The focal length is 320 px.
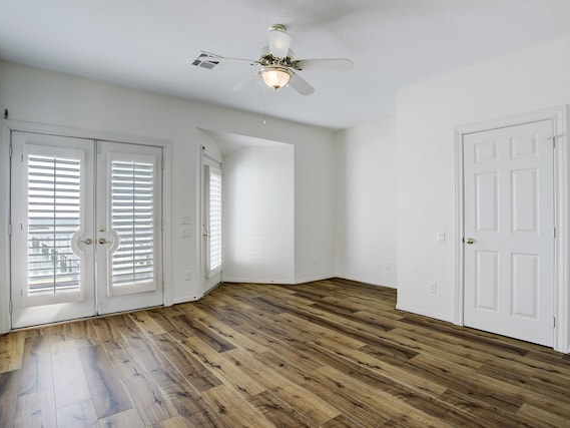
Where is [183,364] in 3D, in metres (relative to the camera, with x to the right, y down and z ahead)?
(-0.84, 1.25, 2.62)

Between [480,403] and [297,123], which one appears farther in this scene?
[297,123]

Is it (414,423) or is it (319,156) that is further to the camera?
(319,156)

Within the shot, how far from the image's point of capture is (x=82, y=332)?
330 cm

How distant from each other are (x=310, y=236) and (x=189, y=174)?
8.24ft

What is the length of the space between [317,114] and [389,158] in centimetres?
144

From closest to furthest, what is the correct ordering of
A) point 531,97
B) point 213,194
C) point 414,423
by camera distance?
point 414,423 → point 531,97 → point 213,194

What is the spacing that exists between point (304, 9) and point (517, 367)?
3.31m

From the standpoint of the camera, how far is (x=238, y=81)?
151 inches

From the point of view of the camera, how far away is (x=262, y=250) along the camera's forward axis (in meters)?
5.71

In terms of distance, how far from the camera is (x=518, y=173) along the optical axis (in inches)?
125

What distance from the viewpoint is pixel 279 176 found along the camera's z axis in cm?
567

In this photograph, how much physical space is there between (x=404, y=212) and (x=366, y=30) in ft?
7.33

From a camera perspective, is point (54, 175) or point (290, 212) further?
point (290, 212)

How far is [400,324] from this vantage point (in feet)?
11.8

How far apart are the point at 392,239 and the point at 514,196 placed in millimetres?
2324

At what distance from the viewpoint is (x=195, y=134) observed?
4494 mm

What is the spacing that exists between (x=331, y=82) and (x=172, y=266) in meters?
3.13

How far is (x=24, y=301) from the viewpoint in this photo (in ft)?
10.9

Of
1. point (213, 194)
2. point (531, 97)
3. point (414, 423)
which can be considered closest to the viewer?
point (414, 423)

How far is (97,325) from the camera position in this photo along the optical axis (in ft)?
11.5

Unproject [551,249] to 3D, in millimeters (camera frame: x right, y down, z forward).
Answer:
(2466, 325, 2964)

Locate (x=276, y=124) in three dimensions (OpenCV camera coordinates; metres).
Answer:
(-0.14, -1.51, 5.39)
